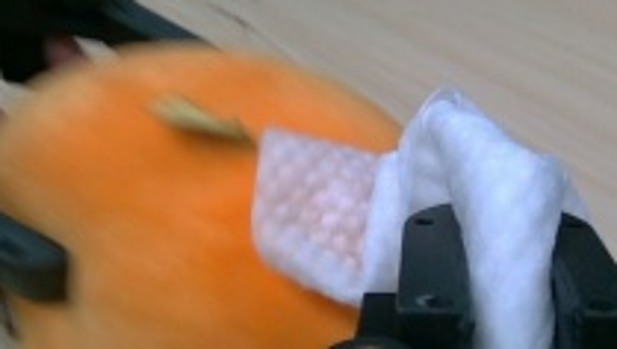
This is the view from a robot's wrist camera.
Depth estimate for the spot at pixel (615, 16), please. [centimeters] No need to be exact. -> about 37cm
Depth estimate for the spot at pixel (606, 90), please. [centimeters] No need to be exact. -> about 31cm
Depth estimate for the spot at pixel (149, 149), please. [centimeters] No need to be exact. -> about 15cm
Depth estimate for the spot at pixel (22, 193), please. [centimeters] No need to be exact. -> about 16cm
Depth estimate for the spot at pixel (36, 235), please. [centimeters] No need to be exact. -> about 15cm
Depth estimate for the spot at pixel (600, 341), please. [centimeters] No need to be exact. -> about 7cm
